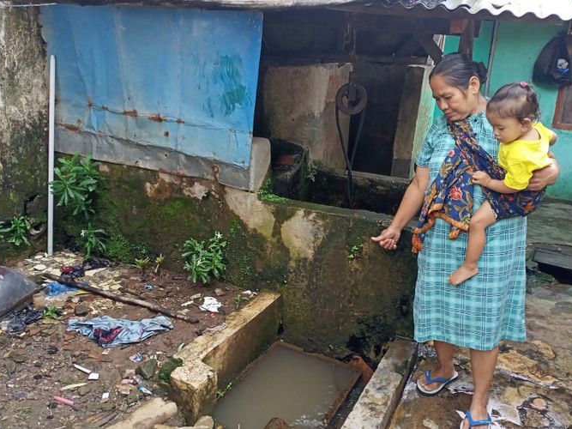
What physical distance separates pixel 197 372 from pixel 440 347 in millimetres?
1619

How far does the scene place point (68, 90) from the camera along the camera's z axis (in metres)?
4.86

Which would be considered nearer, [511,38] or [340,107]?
[340,107]

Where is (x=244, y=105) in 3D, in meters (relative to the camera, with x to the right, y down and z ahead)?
(-0.33, -0.87, 4.09)

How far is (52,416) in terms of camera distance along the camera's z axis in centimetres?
318

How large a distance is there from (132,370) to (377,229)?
2.08 m

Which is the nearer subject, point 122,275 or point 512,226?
point 512,226

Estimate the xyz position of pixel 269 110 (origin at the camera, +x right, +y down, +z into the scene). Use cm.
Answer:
(-17, -112, 545)

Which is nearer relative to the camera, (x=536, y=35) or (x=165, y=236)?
(x=165, y=236)

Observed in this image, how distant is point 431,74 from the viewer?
2814mm

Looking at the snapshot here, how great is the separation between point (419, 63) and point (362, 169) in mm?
1706

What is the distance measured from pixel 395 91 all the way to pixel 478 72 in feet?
15.4

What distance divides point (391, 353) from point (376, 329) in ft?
1.19

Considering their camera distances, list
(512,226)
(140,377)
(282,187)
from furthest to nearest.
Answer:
(282,187) > (140,377) > (512,226)

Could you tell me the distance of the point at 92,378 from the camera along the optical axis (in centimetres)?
352

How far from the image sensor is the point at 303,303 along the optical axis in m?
4.38

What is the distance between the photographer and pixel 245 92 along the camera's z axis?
406 centimetres

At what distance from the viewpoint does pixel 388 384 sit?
11.4 feet

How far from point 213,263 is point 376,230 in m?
1.50

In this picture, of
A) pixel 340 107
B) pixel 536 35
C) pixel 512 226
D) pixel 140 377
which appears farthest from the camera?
pixel 536 35

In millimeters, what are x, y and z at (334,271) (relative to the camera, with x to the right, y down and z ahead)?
(400, 467, 4160)

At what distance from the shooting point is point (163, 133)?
14.8ft

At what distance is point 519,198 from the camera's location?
2.69m
